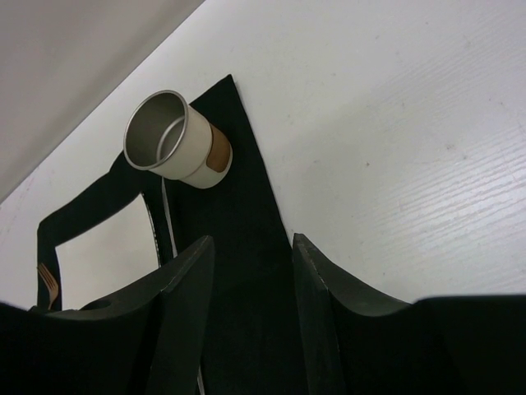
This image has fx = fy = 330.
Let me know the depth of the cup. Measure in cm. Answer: 27.6
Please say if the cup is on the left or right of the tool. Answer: left
